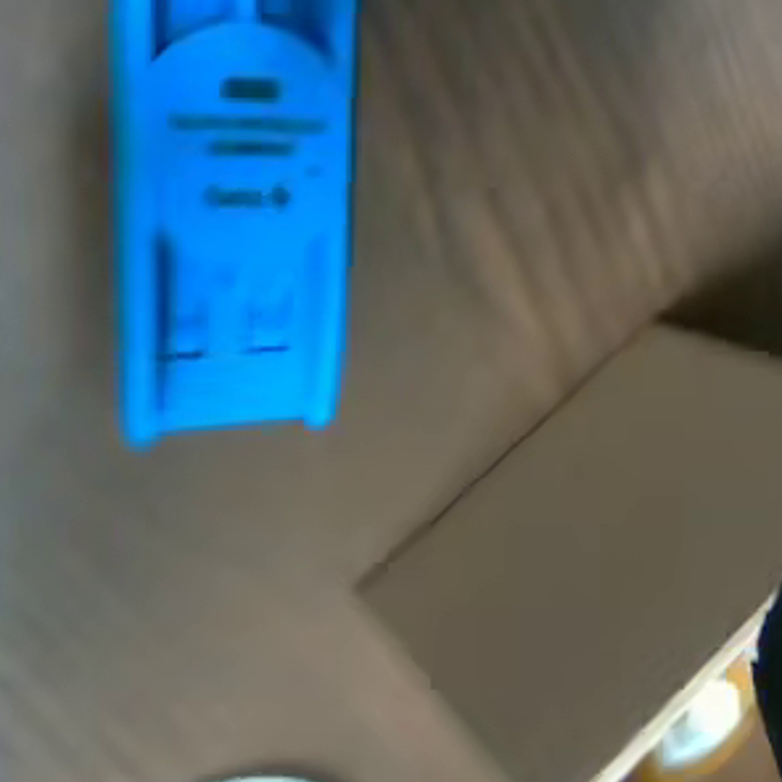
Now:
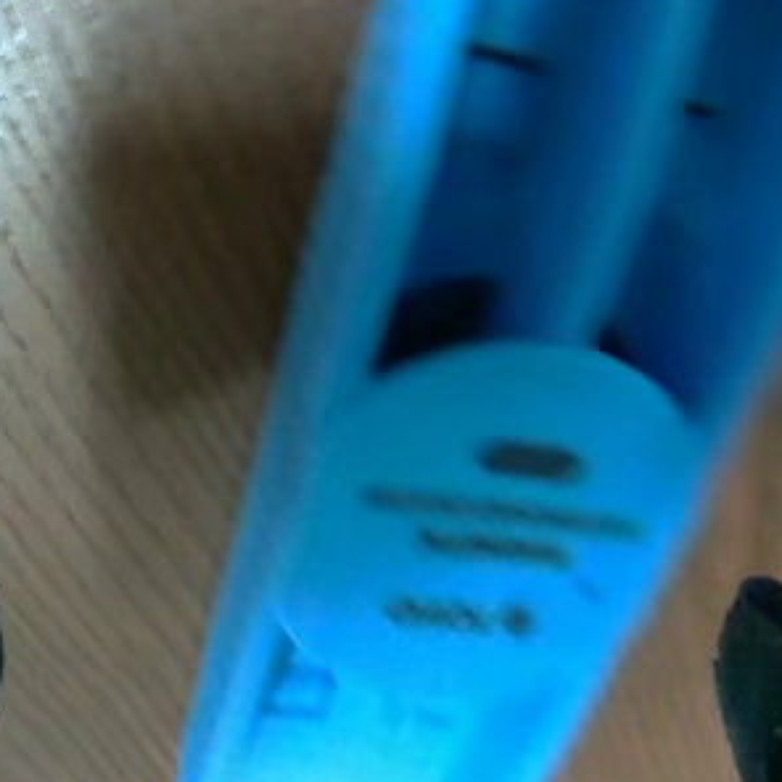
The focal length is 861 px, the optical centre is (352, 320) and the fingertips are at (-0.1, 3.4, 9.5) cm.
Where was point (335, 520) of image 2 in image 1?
[160, 140]
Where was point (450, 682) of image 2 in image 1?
[261, 247]
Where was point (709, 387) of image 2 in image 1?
[325, 32]
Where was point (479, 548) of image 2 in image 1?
[241, 149]
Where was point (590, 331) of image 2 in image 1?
[256, 15]
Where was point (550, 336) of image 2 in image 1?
[236, 19]
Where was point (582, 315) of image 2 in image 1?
[248, 6]
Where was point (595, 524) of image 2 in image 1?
[298, 125]
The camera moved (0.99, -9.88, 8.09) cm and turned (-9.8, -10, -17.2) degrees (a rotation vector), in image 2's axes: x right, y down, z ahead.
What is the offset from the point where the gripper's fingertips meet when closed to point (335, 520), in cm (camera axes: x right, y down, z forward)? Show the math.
In image 1: (160, 140)
Lens distortion: small
With the camera's turn undone = (160, 140) rotated by (9.8, 10, 17.2) degrees = (391, -43)
Shift in y = -43 - 520 = -563 px
Pixels from centre = -43 - 320 = -363 px
Depth = (focal length * move down - pixels from centre * move ahead) / shift = (861 * (-9.88) - (-363) * 8.09) / (-563) = (-8506.68 - (-2936.67)) / (-563) = -5570.01 / (-563) = 9.9 cm
Right of the camera = (x - centre x) * depth / focal length = (335 - 352) * 9.9 / 861 = -0.2 cm
Down from the camera = (y - centre y) * depth / focal length = (520 - 320) * 9.9 / 861 = 2.3 cm
Offset = (right, down, depth) - fingertips = (-0.2, 2.3, 9.9) - (-0.1, 3.4, 9.5) = (-0.1, -1.1, 0.4) cm
If I closed now, would that point be between the fingertips? maybe
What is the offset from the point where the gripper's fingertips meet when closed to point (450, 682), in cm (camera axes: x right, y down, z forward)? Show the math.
In image 1: (261, 247)
Lens distortion: small
With the camera's turn undone = (261, 247) rotated by (9.8, 10, 17.2) degrees = (458, 95)
Shift in y = 95 - 682 = -587 px
Pixels from centre = 95 - 320 = -225 px
Depth = (focal length * move down - pixels from centre * move ahead) / shift = (861 * (-9.88) - (-225) * 8.09) / (-587) = (-8506.68 - (-1820.25)) / (-587) = -6686.43 / (-587) = 11.4 cm
Right of the camera = (x - centre x) * depth / focal length = (450 - 352) * 11.4 / 861 = 1.3 cm
Down from the camera = (y - centre y) * depth / focal length = (682 - 320) * 11.4 / 861 = 4.8 cm
Offset = (right, down, depth) - fingertips = (1.3, 4.8, 11.4) - (-0.1, 3.4, 9.5) = (1.4, 1.4, 1.9) cm
If I closed now, would that point be between the fingertips? no
